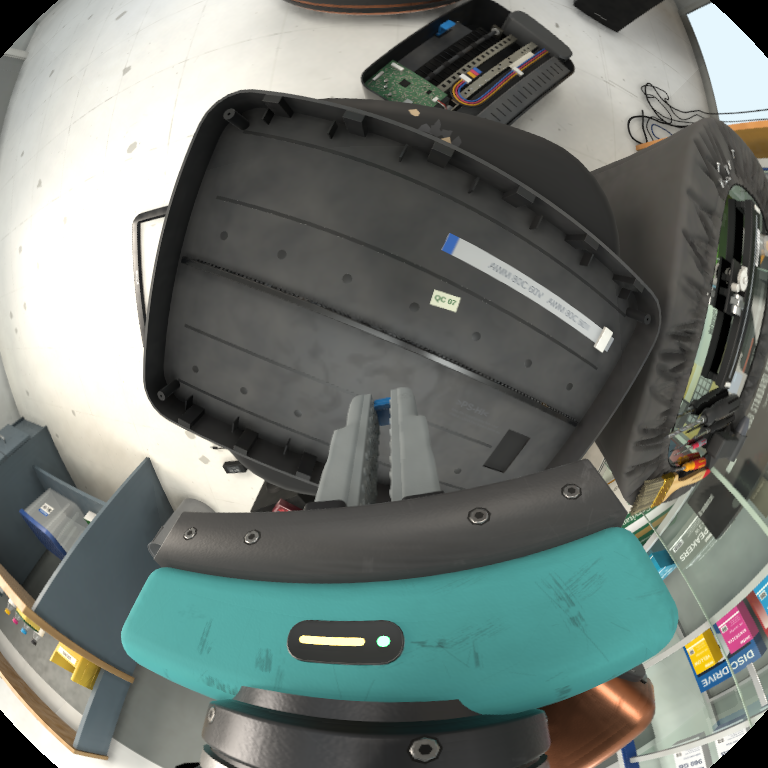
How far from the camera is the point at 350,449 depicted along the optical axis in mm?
107

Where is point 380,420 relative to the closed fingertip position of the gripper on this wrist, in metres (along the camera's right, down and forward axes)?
(-0.002, 0.006, 0.000)

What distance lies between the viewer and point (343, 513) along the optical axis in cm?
6.3

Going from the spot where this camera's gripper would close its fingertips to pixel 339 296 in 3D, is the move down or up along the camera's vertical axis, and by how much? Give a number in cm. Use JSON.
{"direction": "up", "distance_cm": 8.1}

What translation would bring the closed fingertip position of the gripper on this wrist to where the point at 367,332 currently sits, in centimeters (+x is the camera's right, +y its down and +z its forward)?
(-1.3, -5.3, 8.2)

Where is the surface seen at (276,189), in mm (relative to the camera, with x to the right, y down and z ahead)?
(-83, -151, 192)

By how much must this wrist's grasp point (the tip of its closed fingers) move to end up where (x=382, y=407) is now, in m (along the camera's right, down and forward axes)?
(-0.001, -0.001, -0.007)

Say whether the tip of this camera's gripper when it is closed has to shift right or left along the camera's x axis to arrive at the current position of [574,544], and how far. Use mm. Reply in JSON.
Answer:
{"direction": "right", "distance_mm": 34}

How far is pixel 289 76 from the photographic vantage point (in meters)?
0.434

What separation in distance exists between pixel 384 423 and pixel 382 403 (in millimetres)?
13

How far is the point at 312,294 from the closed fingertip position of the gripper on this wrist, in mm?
126

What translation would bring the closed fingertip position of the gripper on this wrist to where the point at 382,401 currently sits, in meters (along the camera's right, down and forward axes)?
(-0.001, -0.004, -0.004)

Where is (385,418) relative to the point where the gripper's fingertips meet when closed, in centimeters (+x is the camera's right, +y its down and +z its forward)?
(0.0, 0.5, -0.1)

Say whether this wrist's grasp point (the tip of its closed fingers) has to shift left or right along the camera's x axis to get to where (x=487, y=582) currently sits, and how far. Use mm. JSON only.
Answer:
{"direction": "right", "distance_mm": 16}

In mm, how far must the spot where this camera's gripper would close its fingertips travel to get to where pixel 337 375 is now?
114

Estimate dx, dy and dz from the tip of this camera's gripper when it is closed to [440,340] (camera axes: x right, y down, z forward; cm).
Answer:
(4.5, -4.8, 9.0)

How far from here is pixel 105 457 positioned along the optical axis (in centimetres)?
95.1

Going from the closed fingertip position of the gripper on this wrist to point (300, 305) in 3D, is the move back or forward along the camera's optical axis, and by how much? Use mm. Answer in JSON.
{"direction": "forward", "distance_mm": 74}
